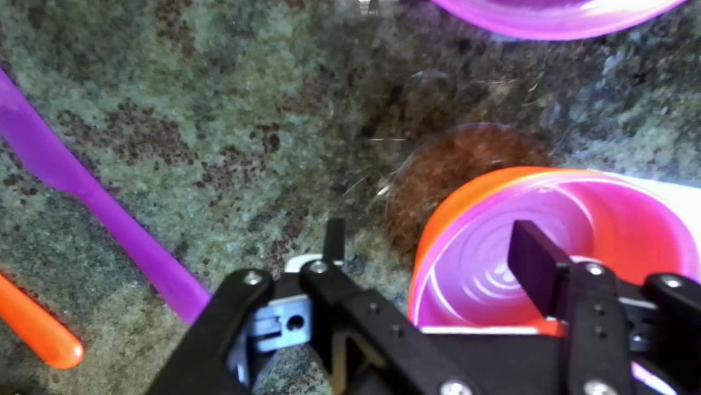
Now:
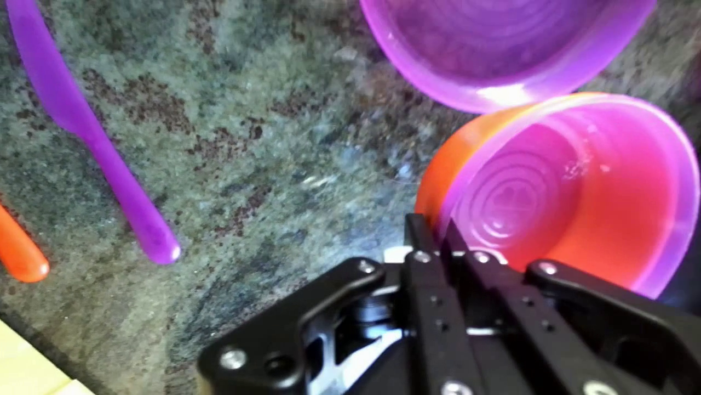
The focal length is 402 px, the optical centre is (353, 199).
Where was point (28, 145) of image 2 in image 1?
[25, 215]
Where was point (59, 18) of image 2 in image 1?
[16, 58]
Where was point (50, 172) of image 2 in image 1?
[56, 241]
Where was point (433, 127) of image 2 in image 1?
[510, 80]
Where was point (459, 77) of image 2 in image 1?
[533, 2]
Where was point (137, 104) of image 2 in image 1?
[125, 140]
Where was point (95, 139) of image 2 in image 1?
[90, 193]
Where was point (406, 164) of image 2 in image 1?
[482, 142]
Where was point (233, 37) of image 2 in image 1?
[214, 26]
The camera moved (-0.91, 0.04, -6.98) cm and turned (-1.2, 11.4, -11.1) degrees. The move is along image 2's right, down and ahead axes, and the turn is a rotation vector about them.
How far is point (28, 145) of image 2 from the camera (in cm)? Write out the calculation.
Same point in image 1: (25, 215)
Lens distortion: small
With the camera's turn undone = (25, 215) rotated by (1.2, -11.4, 11.1) degrees = (-132, 123)
Shift in x = -132 − 28 = -160 px
Pixels from centre = -132 − 353 = -485 px
Depth = (focal length × move right − pixels from centre × move ahead) / shift = (402 × (-0.91) − (-485) × (-6.98)) / (-160) = (-365.82 − 3385.3) / (-160) = -3751.12 / (-160) = 23.4 cm
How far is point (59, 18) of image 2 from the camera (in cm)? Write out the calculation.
Same point in image 1: (16, 58)
Lens distortion: small
With the camera's turn undone = (16, 58) rotated by (1.2, -11.4, 11.1) degrees = (-108, -69)
Shift in x = -108 − 59 = -167 px
Pixels from centre = -108 − 353 = -461 px
Depth = (focal length × move right − pixels from centre × move ahead) / shift = (402 × (-0.91) − (-461) × (-6.98)) / (-167) = (-365.82 − 3217.78) / (-167) = -3583.6 / (-167) = 21.5 cm
